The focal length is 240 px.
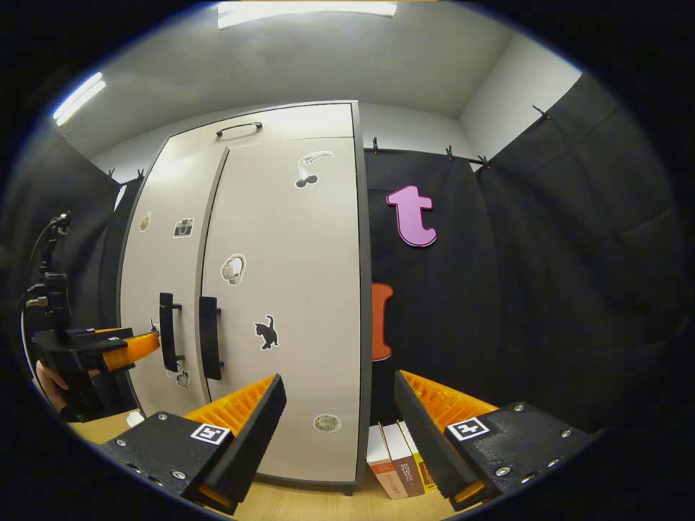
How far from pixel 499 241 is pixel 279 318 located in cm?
81.4

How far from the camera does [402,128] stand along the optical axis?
129.9cm

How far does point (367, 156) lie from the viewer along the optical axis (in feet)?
2.727

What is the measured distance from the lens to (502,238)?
2.350ft

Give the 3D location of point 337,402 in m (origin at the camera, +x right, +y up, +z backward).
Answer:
(-0.012, -0.241, -0.284)

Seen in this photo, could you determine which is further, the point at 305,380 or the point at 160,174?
the point at 160,174

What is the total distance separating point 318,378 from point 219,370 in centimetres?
15.3

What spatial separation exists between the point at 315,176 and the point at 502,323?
2.642 feet

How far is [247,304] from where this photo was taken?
0.308m

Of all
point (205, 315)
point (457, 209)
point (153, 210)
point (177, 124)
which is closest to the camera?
point (205, 315)

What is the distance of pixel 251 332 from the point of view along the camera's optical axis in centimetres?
30.0

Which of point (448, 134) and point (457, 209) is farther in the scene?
point (448, 134)

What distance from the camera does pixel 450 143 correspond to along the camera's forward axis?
1.291m

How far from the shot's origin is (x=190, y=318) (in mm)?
297

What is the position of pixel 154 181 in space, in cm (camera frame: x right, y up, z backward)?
(-43.6, 21.2, -35.7)

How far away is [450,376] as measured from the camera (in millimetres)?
651

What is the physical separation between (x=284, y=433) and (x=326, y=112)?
0.707 meters

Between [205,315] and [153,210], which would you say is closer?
[205,315]

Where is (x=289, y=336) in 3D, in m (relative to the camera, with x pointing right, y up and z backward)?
(-0.080, -0.122, -0.302)

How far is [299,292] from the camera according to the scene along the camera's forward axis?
31.5 cm

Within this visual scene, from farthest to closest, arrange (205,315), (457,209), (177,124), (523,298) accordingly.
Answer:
1. (177,124)
2. (457,209)
3. (523,298)
4. (205,315)

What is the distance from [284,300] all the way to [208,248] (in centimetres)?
16.3

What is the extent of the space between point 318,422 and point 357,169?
472 millimetres
